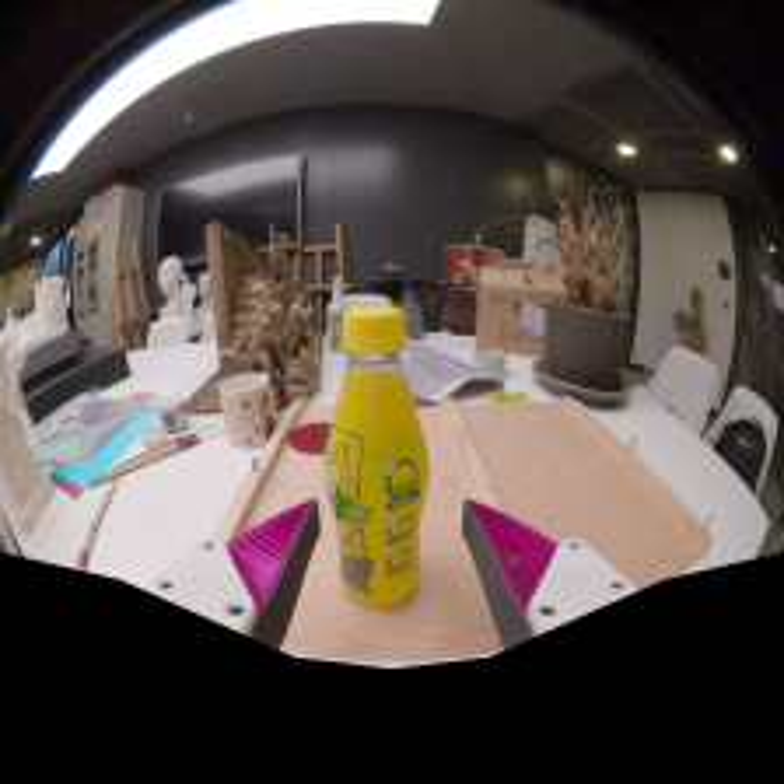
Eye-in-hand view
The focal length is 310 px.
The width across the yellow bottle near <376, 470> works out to 5.3 cm.
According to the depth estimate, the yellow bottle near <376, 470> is 15.3 cm from the camera.
